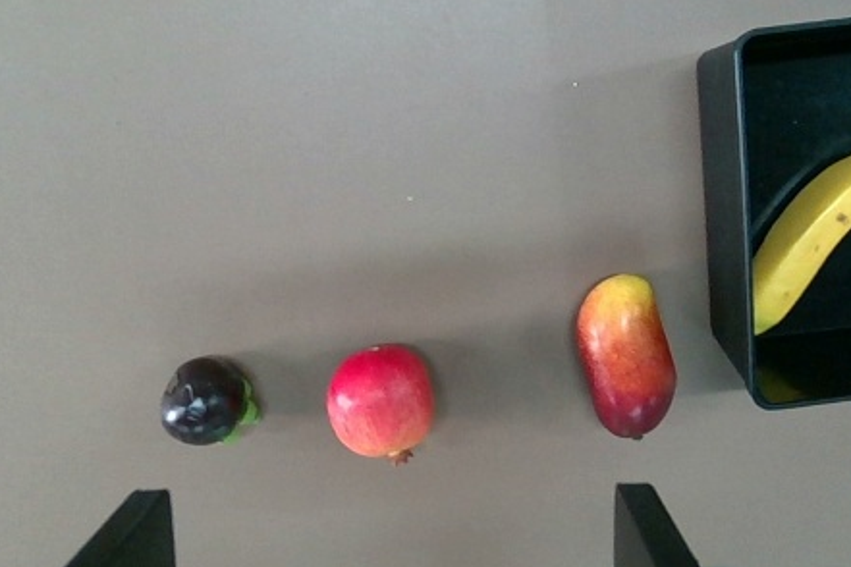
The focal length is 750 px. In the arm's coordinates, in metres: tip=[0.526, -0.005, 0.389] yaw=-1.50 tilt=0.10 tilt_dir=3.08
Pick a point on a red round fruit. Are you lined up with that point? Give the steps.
Red round fruit: pixel (383, 404)
Going straight down, the gripper lands at: (438, 203)
Offset right in the image ≈ -0.040 m
Offset up in the image ≈ -0.128 m
Image right, in the arm's axes = (cos(yaw), sin(yaw)) = (cos(-1.50), sin(-1.50)) = (0.071, -0.997)
Image up, in the arm's axes = (-sin(yaw), cos(yaw)) = (0.997, 0.071)
Move = offset right * image right + offset up * image up = -0.040 * (0.071, -0.997) + (-0.128) * (0.997, 0.071) = (-0.130, 0.031) m
New position = tip + move = (0.526, -0.005) + (-0.130, 0.031) = (0.396, 0.026) m
Length of the move = sqrt((-0.130)^2 + 0.031^2) = 0.134 m
Lined up (within 0.02 m)? 0.134 >= 0.02, so no
